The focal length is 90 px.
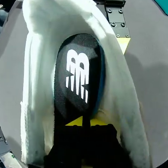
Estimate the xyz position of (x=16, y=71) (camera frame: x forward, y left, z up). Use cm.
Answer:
(17.3, 16.7, 3.2)

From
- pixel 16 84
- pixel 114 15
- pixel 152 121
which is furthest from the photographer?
pixel 16 84

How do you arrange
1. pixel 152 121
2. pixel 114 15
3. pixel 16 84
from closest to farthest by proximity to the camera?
pixel 114 15
pixel 152 121
pixel 16 84

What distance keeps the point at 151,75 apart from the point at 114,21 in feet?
0.331

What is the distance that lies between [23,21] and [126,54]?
0.312 metres

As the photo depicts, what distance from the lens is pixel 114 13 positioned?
78 mm

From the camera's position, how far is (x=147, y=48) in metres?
0.116

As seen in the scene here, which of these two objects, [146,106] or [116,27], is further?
[146,106]

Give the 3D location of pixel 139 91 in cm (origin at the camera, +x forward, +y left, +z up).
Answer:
(11.9, -8.6, -1.1)

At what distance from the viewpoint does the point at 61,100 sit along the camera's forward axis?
11.1 centimetres

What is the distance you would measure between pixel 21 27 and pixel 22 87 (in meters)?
0.192

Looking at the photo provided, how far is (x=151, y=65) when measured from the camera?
0.376 feet

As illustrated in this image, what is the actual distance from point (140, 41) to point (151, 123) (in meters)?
0.144

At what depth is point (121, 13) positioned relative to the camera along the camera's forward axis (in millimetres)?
76

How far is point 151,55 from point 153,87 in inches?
2.12

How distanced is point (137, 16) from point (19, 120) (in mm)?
360

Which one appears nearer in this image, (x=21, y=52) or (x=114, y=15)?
(x=114, y=15)

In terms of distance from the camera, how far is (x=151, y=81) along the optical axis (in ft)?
0.375

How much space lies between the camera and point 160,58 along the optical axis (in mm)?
110

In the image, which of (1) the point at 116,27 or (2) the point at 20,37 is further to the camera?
(2) the point at 20,37

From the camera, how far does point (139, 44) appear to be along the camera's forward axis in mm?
120

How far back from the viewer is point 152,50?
114 mm
